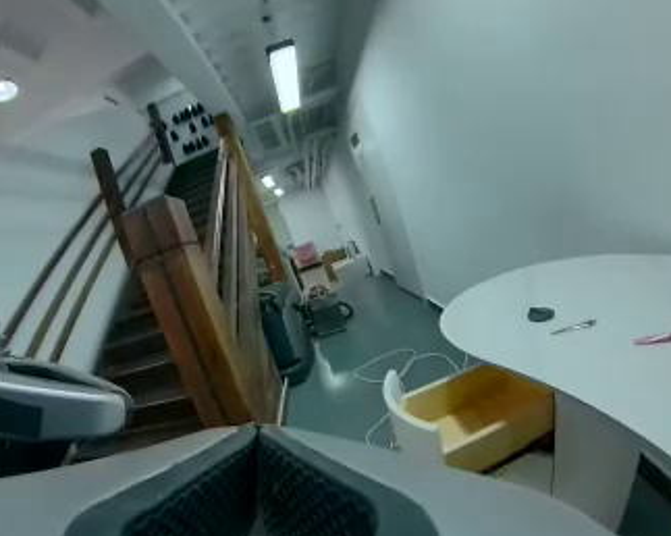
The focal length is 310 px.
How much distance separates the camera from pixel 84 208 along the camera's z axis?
7.314 ft

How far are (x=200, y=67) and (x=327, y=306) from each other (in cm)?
225.7

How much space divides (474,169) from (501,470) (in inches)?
51.46

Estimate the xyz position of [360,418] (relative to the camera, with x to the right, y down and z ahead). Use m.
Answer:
(0.160, 0.830, 1.669)

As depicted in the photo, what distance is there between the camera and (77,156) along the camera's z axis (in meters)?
2.355

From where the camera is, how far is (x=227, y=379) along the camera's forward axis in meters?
0.839

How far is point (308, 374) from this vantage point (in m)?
2.328

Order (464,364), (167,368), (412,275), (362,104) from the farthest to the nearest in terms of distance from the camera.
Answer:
(412,275) → (362,104) → (464,364) → (167,368)

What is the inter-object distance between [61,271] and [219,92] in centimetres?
194.4

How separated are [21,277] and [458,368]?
2844 millimetres

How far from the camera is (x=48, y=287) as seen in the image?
160.6cm

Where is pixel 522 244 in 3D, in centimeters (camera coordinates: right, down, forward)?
(80.7, -10.3, 131.5)

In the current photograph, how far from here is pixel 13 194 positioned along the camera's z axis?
1493 millimetres

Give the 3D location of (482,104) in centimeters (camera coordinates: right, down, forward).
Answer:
(62.9, -66.1, 121.5)

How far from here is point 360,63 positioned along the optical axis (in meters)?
2.302

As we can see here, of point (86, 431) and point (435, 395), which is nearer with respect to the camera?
point (86, 431)

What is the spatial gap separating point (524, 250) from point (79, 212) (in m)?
3.168

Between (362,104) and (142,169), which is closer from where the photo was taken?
(362,104)

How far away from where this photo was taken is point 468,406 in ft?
2.547

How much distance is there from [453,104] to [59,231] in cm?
279.6

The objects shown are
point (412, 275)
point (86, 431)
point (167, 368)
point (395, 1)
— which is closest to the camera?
point (86, 431)

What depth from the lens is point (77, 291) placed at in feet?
6.157

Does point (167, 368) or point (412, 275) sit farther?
point (412, 275)
